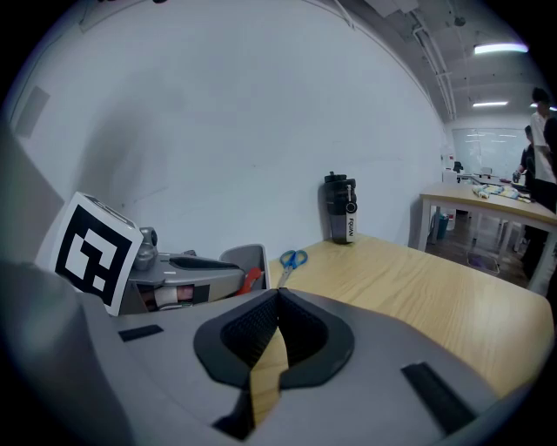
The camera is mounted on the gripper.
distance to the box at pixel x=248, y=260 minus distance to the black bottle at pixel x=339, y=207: -6.6 cm
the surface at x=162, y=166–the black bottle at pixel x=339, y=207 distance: 43.1 cm
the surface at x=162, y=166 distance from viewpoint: 21.8 cm
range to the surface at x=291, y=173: 32.8 cm
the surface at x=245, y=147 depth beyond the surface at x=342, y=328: 22.6 cm
